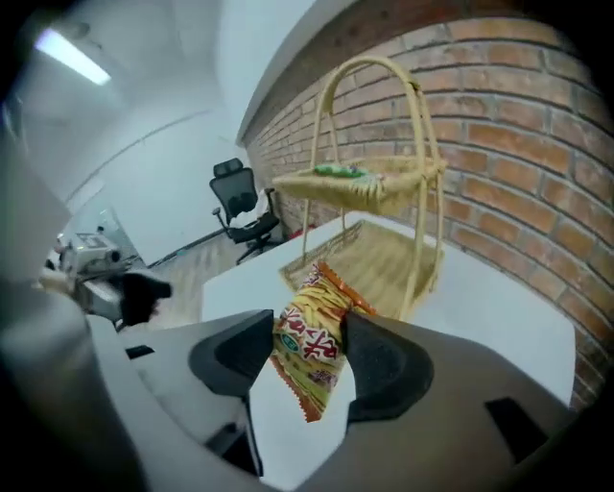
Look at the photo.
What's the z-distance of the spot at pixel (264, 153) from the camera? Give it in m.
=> 1.324 m.
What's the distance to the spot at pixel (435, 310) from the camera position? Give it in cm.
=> 19.1 cm.
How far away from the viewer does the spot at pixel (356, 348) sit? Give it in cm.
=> 7.4 cm.
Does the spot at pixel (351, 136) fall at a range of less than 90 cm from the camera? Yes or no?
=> Yes.
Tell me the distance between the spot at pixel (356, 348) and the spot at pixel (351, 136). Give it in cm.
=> 58.3 cm.
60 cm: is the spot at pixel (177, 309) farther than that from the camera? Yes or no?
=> Yes.
